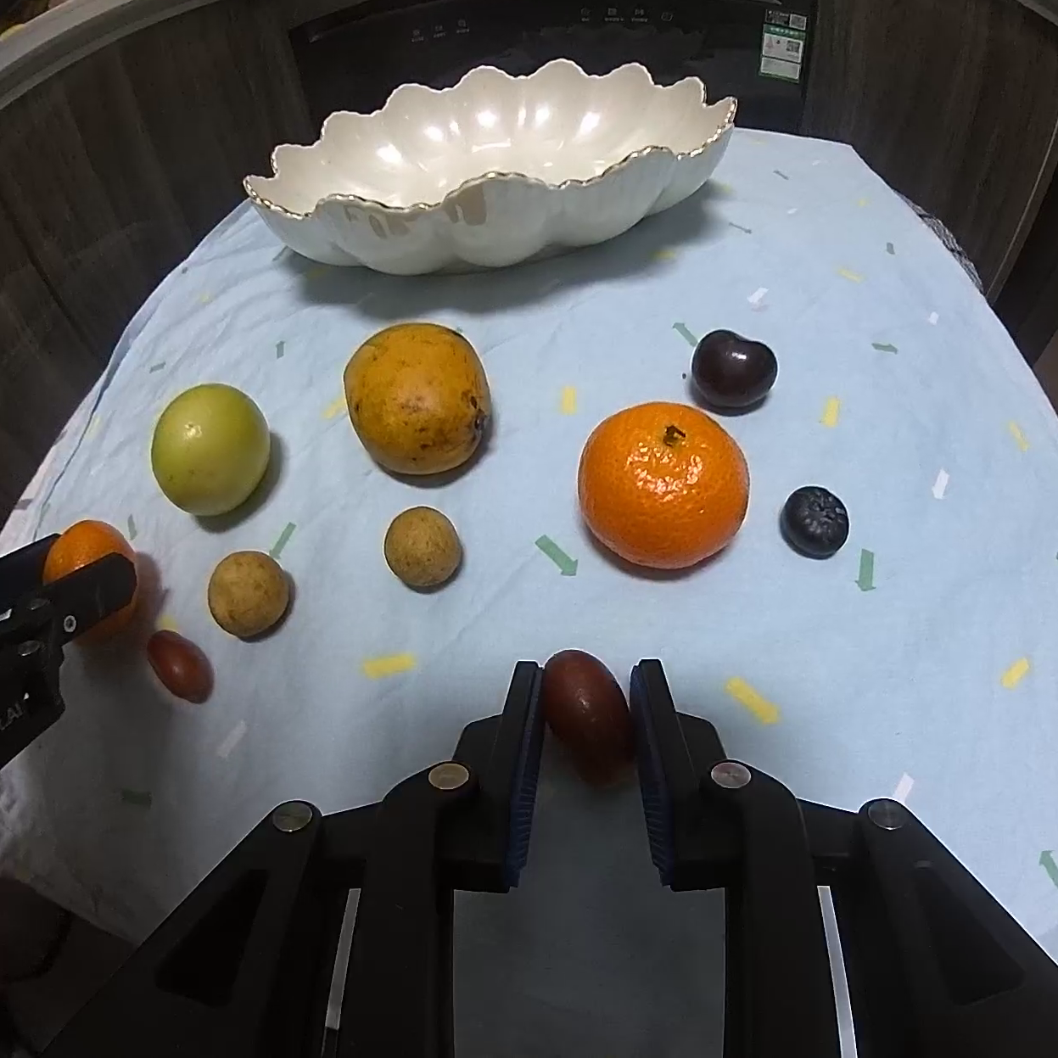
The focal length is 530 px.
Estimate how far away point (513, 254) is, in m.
0.197
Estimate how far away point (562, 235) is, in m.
0.200
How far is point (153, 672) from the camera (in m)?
0.134
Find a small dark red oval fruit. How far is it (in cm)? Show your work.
Location: (585, 711)
Endpoints: (556, 736), (623, 693)
Size in pixels = √((623 − 556)² + (736 − 693)²) = 80 px
Real size ≈ 1.8 cm
Distance from the camera = focal length × real size ÷ size in pixels = 530 × 1.8 ÷ 80 = 11.9 cm
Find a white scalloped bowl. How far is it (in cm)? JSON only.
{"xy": [416, 164], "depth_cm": 29.5}
